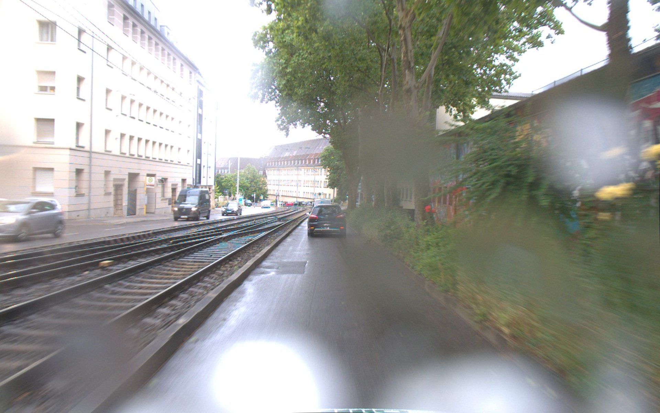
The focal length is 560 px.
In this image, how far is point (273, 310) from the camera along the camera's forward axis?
7541 mm

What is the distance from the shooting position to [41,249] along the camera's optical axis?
15.8 metres

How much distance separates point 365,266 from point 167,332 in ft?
25.9

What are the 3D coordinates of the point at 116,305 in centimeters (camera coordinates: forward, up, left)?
(832, -146, 329)

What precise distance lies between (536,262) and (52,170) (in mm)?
36130

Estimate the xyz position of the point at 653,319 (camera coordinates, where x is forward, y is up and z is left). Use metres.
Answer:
(3.65, -0.73, -2.09)

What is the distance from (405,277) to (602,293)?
6855 mm

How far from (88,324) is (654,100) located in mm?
11141

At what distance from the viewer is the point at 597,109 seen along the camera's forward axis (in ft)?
45.1

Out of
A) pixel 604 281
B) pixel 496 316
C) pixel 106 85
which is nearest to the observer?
pixel 604 281

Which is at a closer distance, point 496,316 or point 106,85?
point 496,316

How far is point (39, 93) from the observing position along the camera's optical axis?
35542 mm

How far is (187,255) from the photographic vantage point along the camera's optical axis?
1569cm

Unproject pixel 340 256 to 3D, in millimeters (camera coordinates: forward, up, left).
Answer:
(15485, -1426, -134)

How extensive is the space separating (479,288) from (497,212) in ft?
6.07

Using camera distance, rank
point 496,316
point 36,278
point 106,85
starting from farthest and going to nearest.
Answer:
point 106,85 → point 36,278 → point 496,316

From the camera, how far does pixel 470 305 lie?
24.6ft

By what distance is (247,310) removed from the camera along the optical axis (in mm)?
7454

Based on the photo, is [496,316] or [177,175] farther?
[177,175]

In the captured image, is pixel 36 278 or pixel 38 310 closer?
pixel 38 310

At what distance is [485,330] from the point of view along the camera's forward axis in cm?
657

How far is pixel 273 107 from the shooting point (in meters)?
56.9

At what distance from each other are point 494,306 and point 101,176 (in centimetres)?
3840
